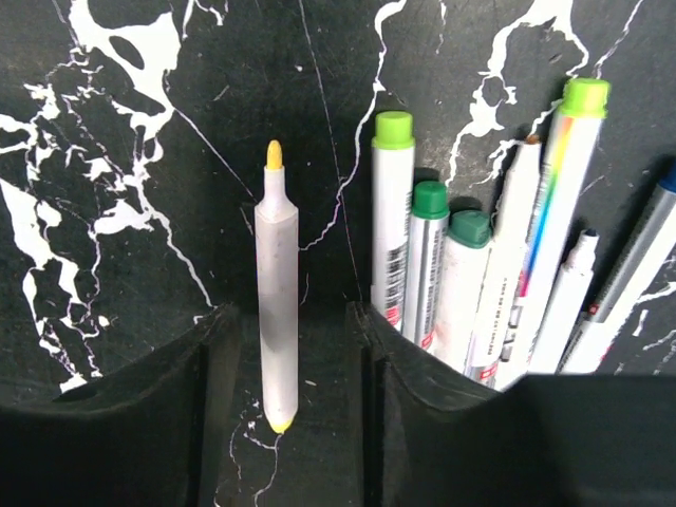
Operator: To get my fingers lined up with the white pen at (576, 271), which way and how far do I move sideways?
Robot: right: 85 mm
